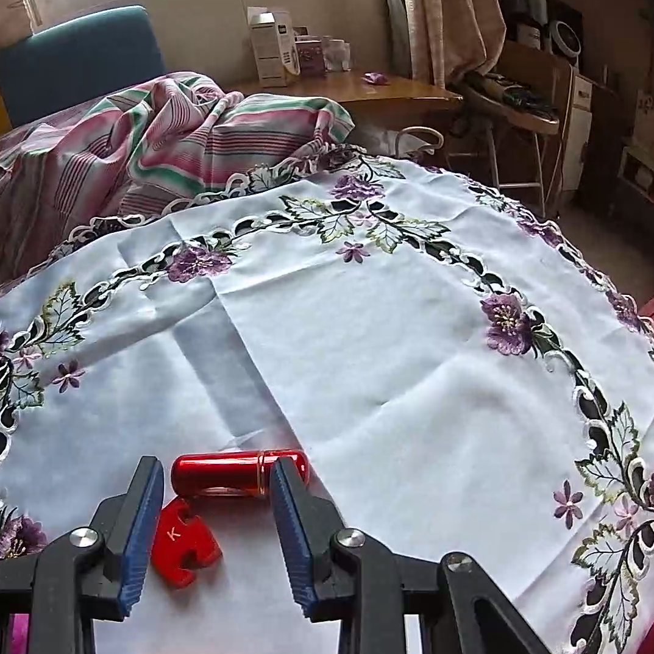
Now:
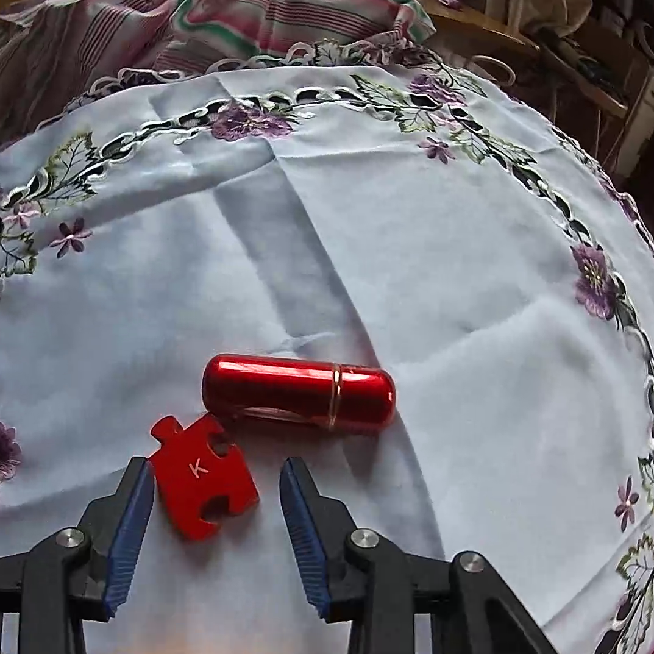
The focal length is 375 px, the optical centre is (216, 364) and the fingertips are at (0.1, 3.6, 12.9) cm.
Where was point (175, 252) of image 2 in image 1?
[147, 383]
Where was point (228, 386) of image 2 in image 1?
[189, 476]
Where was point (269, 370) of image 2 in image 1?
[218, 462]
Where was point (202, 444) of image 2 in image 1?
[174, 517]
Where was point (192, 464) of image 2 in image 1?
[168, 531]
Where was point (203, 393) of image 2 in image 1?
[172, 483]
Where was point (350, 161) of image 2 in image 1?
[278, 283]
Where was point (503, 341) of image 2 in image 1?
[411, 406]
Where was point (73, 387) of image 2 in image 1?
[81, 489]
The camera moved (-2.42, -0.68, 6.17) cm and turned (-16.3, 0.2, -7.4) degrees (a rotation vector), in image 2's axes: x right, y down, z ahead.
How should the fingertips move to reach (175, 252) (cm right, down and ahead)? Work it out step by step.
Match in image 1: (147, 383)
Lens distortion: small
Without the rotation = (147, 383) rotated by (16.3, -0.2, 7.4) degrees = (149, 265)
Disparity in x = 149 - 175 = -26 px
Pixels from centre = 149 - 216 = -67 px
Depth = (focal length · move right - pixels from centre · move ahead) / disparity = (375 · (-2.42) - (-67) · 6.17) / (-26) = (-907.5 - (-413.39)) / (-26) = -494.11 / (-26) = 19.0 cm
Right of the camera ≈ -2.1 cm
Down from the camera ≈ -5.9 cm
Offset = (right, down, depth) - fingertips = (-2.1, -5.9, 19.0) - (0.1, 3.6, 12.9) = (-2.2, -9.5, 6.1) cm
Between the fingers? no
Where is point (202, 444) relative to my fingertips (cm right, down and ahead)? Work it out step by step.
Match in image 1: (174, 517)
Lens distortion: too large to triangulate
Depth ≈ 13.6 cm
Right of the camera = (x - centre x) · depth / focal length = (202 - 216) · 13.6 / 375 = -0.5 cm
Down from the camera = (y - centre y) · depth / focal length = (444 - 364) · 13.6 / 375 = 2.9 cm
Offset = (right, down, depth) - fingertips = (-0.5, 2.9, 13.6) - (0.1, 3.6, 12.9) = (-0.6, -0.7, 0.7) cm
Between the fingers? maybe
